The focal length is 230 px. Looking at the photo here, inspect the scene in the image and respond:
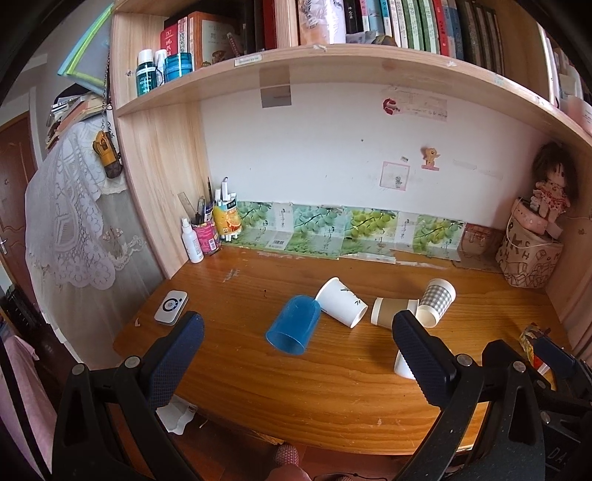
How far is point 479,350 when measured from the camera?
31.2 cm

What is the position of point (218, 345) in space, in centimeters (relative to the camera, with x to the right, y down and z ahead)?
(-14.9, 18.9, 39.1)

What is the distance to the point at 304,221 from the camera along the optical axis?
0.684 meters

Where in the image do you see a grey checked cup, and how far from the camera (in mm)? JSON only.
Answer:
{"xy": [436, 302], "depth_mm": 368}

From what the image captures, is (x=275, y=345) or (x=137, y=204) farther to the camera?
(x=137, y=204)

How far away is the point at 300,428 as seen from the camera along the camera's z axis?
0.259 meters

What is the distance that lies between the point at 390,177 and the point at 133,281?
752 millimetres

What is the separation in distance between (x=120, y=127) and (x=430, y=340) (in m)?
0.574

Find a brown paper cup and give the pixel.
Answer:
(392,312)

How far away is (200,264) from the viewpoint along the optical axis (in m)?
0.606

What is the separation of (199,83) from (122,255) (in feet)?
1.502

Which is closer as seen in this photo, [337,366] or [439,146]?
[337,366]

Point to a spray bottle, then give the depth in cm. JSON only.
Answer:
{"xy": [192, 241], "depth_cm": 58.6}

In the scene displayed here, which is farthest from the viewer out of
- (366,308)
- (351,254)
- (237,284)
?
(351,254)

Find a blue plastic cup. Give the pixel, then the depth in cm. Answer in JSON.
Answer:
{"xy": [293, 324], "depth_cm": 36.7}

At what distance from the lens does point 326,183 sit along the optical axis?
0.598 meters

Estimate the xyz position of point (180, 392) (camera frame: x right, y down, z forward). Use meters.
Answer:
(-0.205, 0.256, 0.301)

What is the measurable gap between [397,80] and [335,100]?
0.606 ft

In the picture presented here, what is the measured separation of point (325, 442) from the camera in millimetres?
237

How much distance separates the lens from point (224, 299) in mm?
495

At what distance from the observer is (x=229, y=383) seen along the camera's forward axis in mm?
325

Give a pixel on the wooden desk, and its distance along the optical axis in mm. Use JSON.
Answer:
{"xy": [296, 374], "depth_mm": 340}
